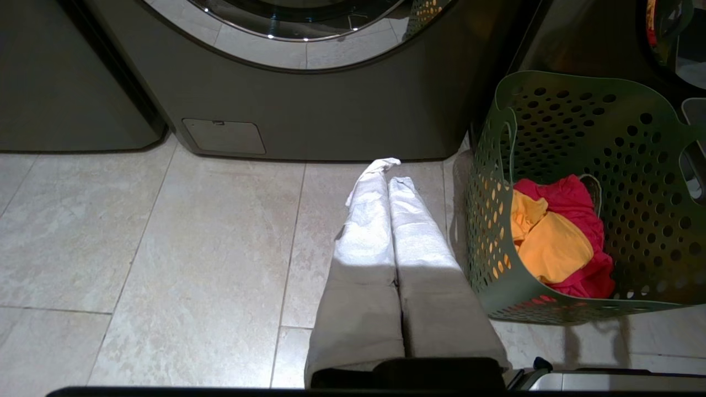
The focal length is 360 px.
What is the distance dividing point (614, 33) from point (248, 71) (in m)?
0.57

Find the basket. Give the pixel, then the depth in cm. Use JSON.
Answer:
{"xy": [584, 81], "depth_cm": 58.7}

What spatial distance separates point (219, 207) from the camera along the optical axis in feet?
2.66

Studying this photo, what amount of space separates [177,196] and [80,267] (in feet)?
0.78

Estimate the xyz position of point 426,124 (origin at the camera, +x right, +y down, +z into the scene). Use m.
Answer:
(0.155, -0.161, 0.740)

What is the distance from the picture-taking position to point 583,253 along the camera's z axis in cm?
59.2

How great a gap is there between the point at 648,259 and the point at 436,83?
0.44 meters

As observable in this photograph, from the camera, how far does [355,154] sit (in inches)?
32.57

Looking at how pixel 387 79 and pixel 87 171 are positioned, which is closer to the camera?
pixel 387 79

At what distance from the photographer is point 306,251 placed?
76.5cm

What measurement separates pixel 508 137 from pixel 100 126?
2.707 feet

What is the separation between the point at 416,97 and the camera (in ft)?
2.19

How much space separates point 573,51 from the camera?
55.6 cm

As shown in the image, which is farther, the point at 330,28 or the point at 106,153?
the point at 106,153

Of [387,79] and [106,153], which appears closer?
[387,79]

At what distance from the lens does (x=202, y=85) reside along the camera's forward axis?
64.9 cm

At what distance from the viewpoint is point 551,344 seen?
26.43 inches

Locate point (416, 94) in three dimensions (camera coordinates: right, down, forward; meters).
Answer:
(0.120, -0.202, 0.662)
